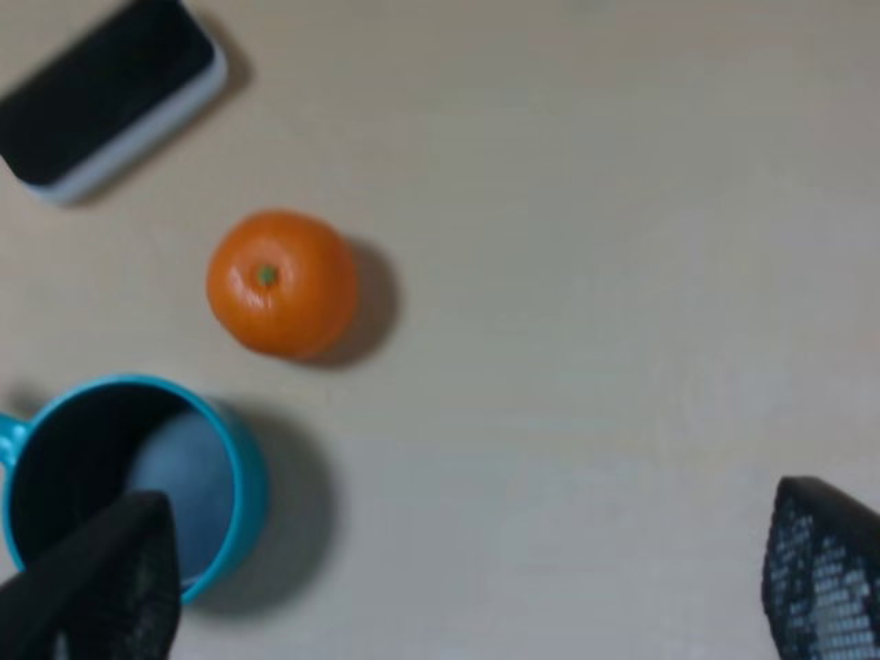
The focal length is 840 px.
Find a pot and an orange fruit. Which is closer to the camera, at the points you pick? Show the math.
Pot: at (131, 476), depth ≈ 45.6 cm
Orange fruit: at (282, 282), depth ≈ 40.4 cm
Comparison: 40.4 < 45.6
Closer: orange fruit
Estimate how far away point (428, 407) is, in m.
0.452
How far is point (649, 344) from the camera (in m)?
0.450
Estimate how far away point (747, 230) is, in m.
0.454
